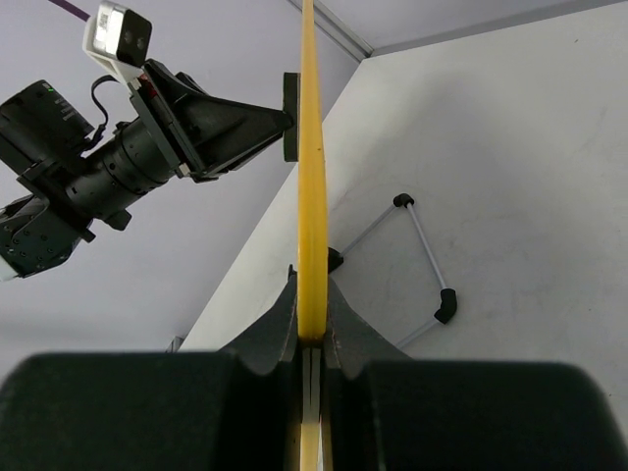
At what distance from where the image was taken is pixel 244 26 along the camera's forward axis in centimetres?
67.7

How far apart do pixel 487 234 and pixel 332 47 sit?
22.86 inches

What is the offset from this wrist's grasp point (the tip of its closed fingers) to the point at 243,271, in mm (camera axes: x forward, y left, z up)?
(552, 129, -38)

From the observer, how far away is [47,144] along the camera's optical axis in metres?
0.315

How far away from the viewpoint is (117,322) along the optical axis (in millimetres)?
803

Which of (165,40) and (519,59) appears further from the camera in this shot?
(165,40)

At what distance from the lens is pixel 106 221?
0.366 m

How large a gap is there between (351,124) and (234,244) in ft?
1.201

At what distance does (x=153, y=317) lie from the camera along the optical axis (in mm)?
822

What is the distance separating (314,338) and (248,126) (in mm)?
261

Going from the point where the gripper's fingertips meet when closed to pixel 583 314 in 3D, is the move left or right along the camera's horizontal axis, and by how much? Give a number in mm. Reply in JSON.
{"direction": "right", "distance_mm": 146}

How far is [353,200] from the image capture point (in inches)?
18.91

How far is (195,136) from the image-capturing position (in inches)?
12.31

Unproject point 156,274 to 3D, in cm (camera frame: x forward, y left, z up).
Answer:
(79.0, 32.8, -6.9)

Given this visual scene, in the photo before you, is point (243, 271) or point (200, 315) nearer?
point (243, 271)

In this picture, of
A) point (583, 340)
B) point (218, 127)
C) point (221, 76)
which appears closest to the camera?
point (583, 340)

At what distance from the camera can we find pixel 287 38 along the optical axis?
2.309 ft

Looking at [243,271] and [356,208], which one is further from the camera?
[243,271]

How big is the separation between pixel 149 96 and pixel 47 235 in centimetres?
15.9

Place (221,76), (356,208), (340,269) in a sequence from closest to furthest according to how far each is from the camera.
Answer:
(340,269) < (356,208) < (221,76)

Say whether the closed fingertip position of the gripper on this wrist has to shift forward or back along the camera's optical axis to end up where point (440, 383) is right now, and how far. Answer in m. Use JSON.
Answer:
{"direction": "back", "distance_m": 0.118}

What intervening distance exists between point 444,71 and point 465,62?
0.030 m

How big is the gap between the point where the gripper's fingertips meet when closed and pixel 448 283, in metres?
0.177

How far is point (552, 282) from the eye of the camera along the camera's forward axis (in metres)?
0.227

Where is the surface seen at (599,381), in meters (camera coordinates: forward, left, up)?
(0.185, -0.139, -0.069)

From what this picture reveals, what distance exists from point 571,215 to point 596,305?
0.204 feet

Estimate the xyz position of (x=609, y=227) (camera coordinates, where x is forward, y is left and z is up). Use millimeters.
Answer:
(215, -167, 8)
